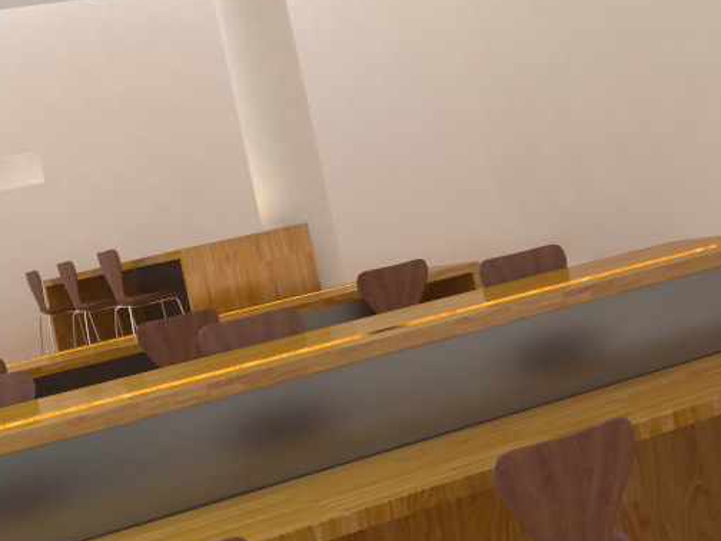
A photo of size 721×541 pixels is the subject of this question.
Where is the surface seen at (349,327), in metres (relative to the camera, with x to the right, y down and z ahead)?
(-0.04, 0.18, 4.16)

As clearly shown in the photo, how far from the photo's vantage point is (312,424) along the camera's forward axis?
3484mm

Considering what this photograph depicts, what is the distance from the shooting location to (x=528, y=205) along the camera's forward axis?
324 inches

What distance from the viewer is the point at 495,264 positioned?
4802 millimetres

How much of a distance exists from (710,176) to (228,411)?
4.16 m

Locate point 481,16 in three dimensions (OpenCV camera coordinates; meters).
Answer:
(0.77, -1.63, 8.26)

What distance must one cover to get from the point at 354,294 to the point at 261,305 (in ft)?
2.15

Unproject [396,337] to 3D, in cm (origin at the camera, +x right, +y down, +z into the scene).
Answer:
(10, 19, 361)

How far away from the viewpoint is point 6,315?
979 cm

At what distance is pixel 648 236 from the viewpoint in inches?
288

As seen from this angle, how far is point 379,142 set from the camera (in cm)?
972

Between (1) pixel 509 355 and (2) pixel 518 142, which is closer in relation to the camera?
(1) pixel 509 355

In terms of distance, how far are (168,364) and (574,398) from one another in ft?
7.30

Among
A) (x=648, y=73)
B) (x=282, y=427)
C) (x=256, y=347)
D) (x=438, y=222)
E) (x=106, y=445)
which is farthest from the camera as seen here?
(x=438, y=222)

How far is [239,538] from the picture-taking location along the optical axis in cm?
252

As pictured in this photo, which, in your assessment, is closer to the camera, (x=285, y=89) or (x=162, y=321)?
(x=162, y=321)

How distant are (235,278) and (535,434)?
359 centimetres

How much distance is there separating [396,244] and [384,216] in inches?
9.9

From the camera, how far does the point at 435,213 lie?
364 inches

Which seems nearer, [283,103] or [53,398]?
[53,398]

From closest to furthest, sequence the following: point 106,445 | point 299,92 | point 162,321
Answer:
1. point 106,445
2. point 162,321
3. point 299,92

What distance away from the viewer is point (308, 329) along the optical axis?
691 centimetres

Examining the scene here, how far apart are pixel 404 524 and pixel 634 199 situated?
422cm
